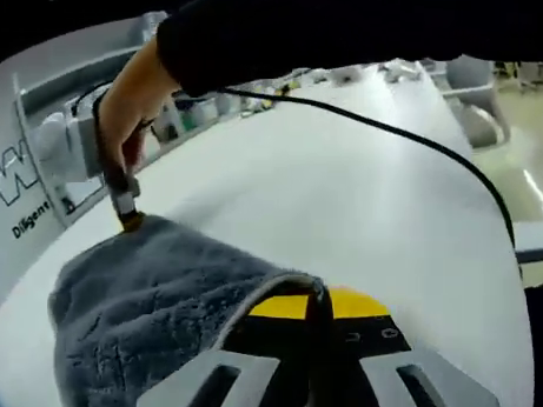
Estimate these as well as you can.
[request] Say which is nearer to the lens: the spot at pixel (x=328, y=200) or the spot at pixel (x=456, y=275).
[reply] the spot at pixel (x=456, y=275)
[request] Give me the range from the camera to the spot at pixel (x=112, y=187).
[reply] 23.4 cm
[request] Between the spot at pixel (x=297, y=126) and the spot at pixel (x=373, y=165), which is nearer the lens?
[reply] the spot at pixel (x=373, y=165)
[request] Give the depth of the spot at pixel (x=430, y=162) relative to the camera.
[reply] 19.8 cm
